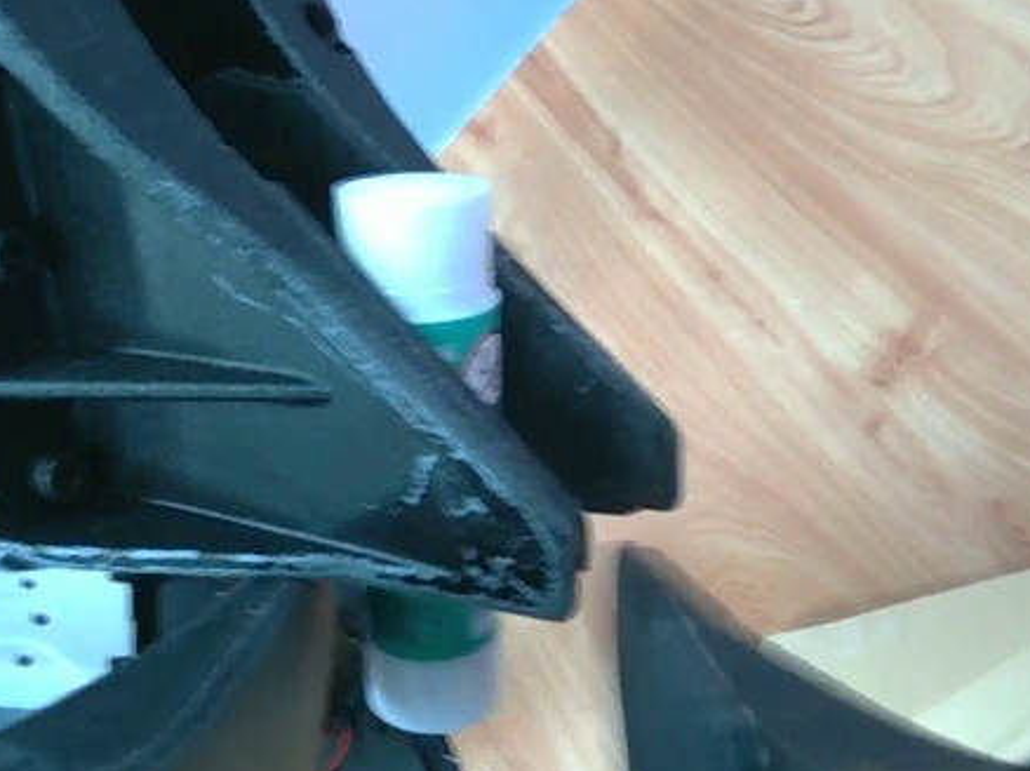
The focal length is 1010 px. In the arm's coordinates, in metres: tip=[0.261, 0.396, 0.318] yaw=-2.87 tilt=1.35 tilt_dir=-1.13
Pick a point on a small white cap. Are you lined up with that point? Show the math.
Small white cap: at (415, 217)
Spot straight below the gripper: (429, 562)
Gap right in the image ≈ 0.032 m
Gap up in the image ≈ 0.024 m
Image right, in the arm's axes = (cos(yaw), sin(yaw)) = (cos(-2.87), sin(-2.87)) = (-0.963, -0.268)
Image up, in the arm's axes = (-sin(yaw), cos(yaw)) = (0.268, -0.963)
Move = gap right × image right + gap up × image up = 0.032 × (-0.963, -0.268) + 0.024 × (0.268, -0.963) = (-0.024, -0.032) m
Goal = tip + move = (0.261, 0.396) + (-0.024, -0.032) = (0.237, 0.364) m
Length of the move = √((-0.024)² + (-0.032)²) = 0.040 m
Lined up (within 0.02 m)? 0.040 ≥ 0.02, so no
